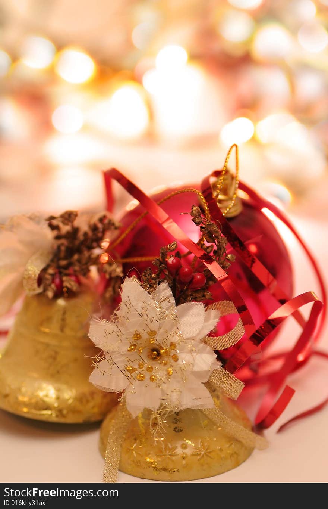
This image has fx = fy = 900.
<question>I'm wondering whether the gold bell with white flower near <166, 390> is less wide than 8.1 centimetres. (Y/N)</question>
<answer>Y</answer>
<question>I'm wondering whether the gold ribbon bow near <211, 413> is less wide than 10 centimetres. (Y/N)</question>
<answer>Y</answer>
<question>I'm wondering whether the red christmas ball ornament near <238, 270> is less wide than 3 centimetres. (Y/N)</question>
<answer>N</answer>
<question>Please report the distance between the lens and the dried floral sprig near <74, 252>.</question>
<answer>roughly 35.6 centimetres</answer>
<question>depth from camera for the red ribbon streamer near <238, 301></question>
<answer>roughly 31.3 centimetres</answer>
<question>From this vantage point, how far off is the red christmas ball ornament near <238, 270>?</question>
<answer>roughly 33.7 centimetres</answer>
